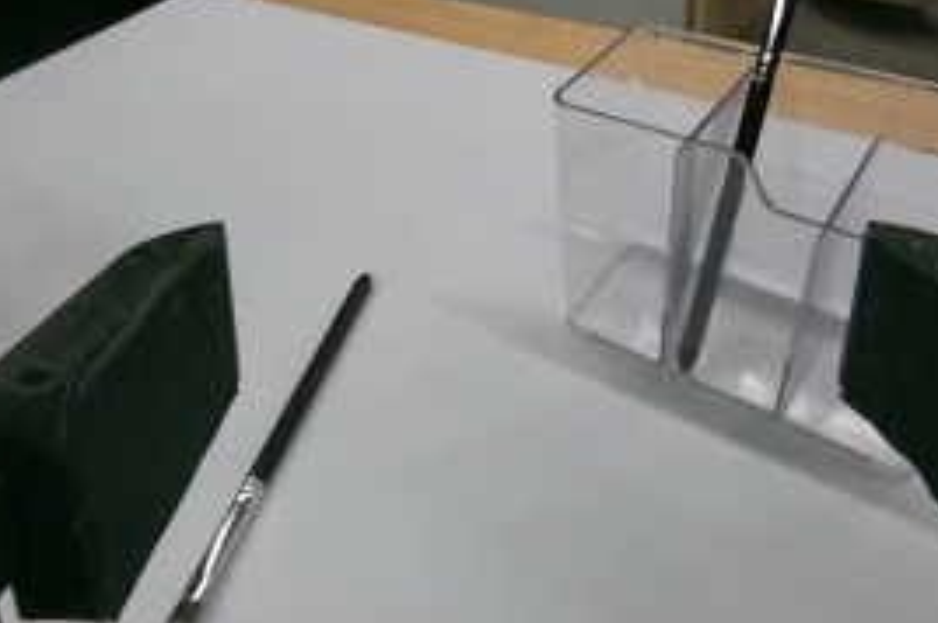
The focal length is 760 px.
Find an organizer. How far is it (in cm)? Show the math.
Pixel: (901, 152)
Edges: (698, 383), (836, 65)
Span in the image = sqrt((836 - 698)^2 + (383 - 65)^2) = 347 px
Real span ≈ 11.3 cm
Depth = focal length * real span / span in the image = 760 * 11.3 / 347 = 24.7 cm
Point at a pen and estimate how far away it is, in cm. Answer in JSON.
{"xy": [257, 477], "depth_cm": 25.2}
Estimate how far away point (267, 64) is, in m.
0.50
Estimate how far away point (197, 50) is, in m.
0.53
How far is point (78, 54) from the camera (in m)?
0.55
